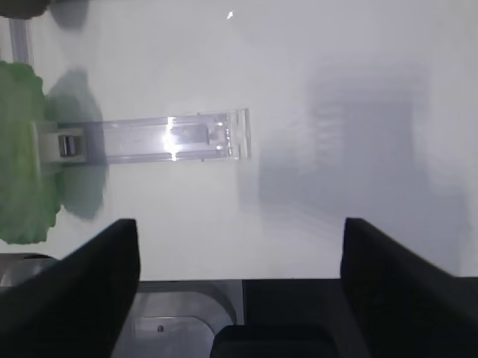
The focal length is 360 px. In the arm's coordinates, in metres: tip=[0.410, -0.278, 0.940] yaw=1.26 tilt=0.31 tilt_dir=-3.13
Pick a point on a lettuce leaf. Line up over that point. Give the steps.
Lettuce leaf: at (23, 149)
Where the gripper would land: (259, 182)
Gap right in the picture ≈ -0.147 m
Gap up in the picture ≈ 0.025 m
Picture right, in the arm's axes = (cos(yaw), sin(yaw)) = (cos(1.26), sin(1.26)) = (0.306, 0.952)
Picture up, in the arm's axes = (-sin(yaw), cos(yaw)) = (-0.952, 0.306)
Move = gap right · picture right + gap up · picture up = -0.147 · (0.306, 0.952) + 0.025 · (-0.952, 0.306) = (-0.069, -0.132) m
New position = tip + move = (0.410, -0.278) + (-0.069, -0.132) = (0.341, -0.410) m
Distance to move = √((-0.069)² + (-0.132)²) = 0.149 m
Lined up before moving (within 0.02 m)? 0.149 ≥ 0.02, so no
